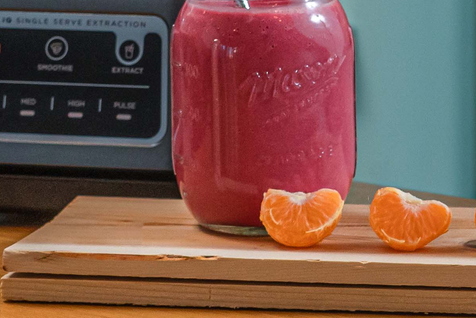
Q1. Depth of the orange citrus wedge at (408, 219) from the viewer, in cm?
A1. 76.9 cm

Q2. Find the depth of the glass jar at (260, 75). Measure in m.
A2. 0.787 m

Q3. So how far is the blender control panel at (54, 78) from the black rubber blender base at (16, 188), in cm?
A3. 5.5 cm

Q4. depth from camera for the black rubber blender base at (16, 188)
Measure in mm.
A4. 893 mm

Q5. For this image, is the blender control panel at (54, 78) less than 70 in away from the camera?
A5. Yep

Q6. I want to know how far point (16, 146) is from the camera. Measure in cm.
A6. 89.3 cm

